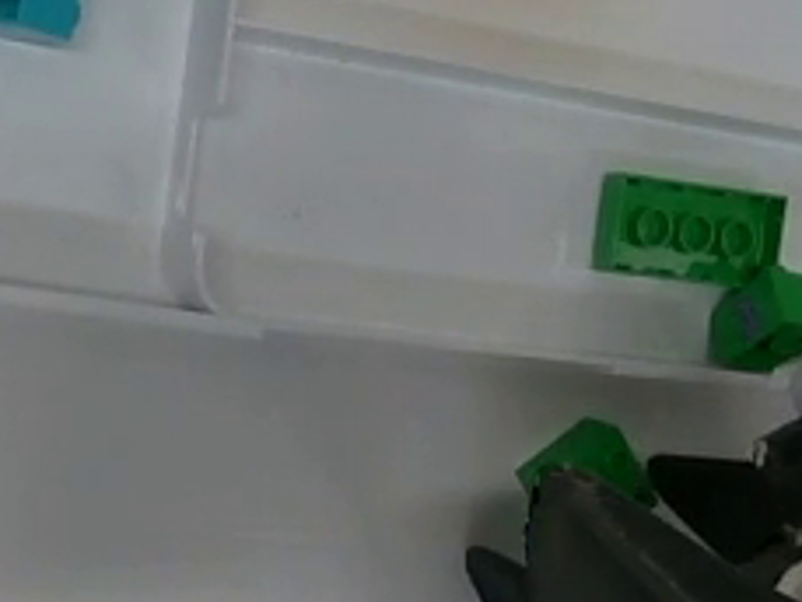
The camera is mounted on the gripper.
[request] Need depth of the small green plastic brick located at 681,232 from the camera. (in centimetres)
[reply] 43.6 cm from the camera.
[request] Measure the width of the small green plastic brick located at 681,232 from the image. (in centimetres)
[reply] The small green plastic brick located at 681,232: about 3.0 cm.
